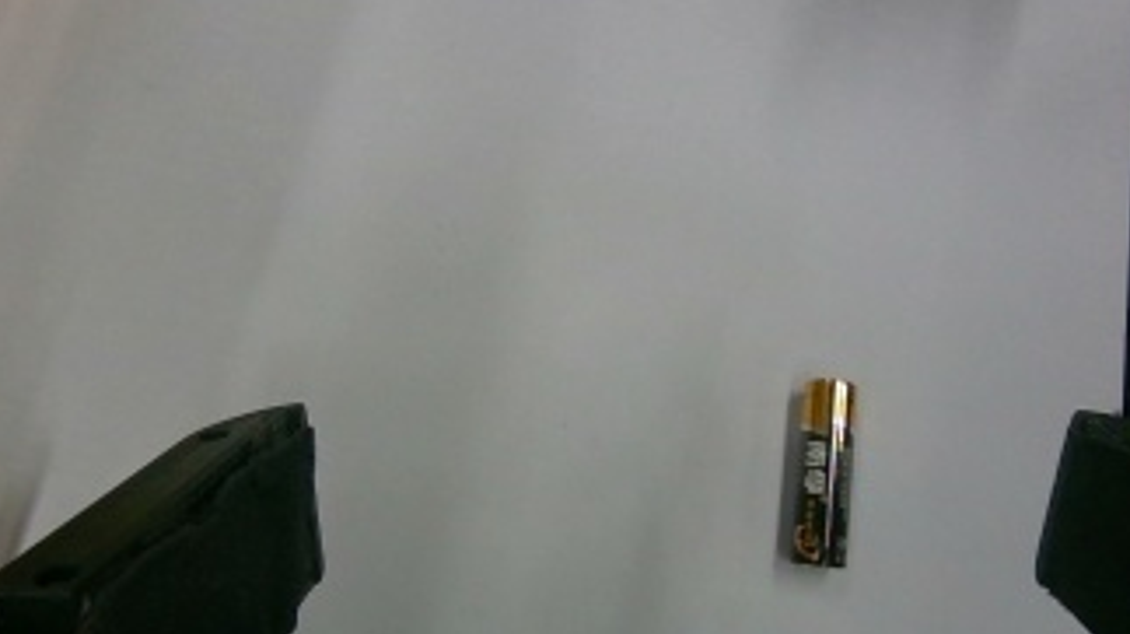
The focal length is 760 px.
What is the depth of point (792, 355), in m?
0.216
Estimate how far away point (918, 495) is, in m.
0.208
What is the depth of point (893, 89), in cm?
23.5
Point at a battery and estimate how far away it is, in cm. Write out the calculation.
Pixel: (827, 408)
Edges: (816, 565), (827, 380)
Apparent size = sqrt((827 - 816)^2 + (565 - 380)^2) = 185 px
Real size ≈ 4.9 cm
Depth = focal length * real size / apparent size = 760 * 4.9 / 185 = 20.1 cm
